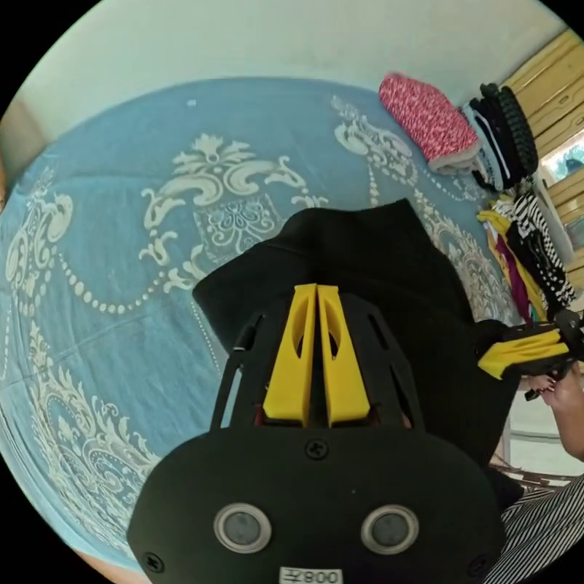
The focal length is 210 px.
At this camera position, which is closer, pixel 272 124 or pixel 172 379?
pixel 172 379

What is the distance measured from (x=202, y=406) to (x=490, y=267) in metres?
0.813

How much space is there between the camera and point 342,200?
36.8cm

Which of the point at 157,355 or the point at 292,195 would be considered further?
the point at 292,195

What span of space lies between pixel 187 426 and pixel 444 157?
868 millimetres

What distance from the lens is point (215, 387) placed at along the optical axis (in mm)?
244

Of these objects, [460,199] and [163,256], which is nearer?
[163,256]

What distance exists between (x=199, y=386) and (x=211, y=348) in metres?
0.055

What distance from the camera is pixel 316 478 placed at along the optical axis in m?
0.039

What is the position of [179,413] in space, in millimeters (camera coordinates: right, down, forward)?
(-156, 160, 226)

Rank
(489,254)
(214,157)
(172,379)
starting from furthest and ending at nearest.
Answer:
(489,254) > (214,157) > (172,379)

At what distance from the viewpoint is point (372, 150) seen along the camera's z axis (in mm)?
442

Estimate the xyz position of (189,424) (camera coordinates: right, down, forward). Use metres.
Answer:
(-0.143, 0.176, 0.224)

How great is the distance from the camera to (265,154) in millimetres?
358

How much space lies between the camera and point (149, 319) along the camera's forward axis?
0.248 meters

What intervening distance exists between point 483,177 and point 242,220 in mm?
1039

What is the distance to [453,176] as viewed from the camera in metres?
0.542

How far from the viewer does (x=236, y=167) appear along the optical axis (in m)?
0.337

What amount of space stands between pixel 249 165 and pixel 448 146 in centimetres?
60.5

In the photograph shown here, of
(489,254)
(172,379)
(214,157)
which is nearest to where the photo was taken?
(172,379)

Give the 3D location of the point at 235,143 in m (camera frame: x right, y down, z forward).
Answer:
(-0.124, -0.300, 0.349)

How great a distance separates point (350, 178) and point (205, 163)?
29.6 cm

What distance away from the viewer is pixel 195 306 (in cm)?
26.4
